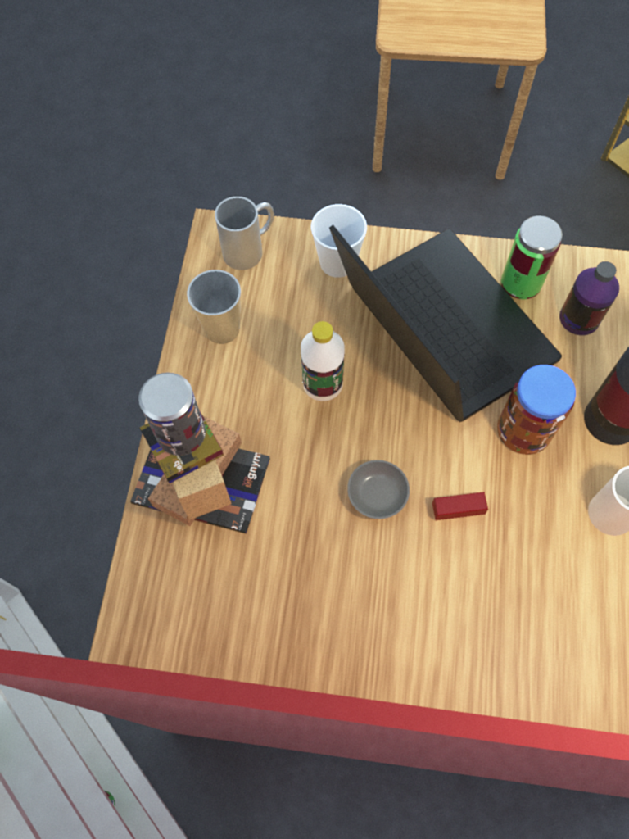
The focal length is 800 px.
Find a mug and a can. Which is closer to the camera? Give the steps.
Mug: pixel (244, 241), depth ≈ 132.3 cm
Can: pixel (172, 413), depth ≈ 96.3 cm
Depths: 96.3 < 132.3
Closer to the camera: can
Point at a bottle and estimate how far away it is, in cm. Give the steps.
Location: (590, 299)
Edge pixels: (571, 287), (609, 307)
Apparent span = √((609 - 571)² + (307 - 287)²) = 43 px
Physical span ≈ 6.6 cm
Depth = focal length × physical span / apparent span = 800 × 6.6 / 43 = 122.8 cm
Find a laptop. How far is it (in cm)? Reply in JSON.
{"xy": [450, 320], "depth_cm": 133.4}
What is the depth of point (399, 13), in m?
2.111
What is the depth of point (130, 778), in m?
1.768
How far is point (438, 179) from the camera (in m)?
2.464
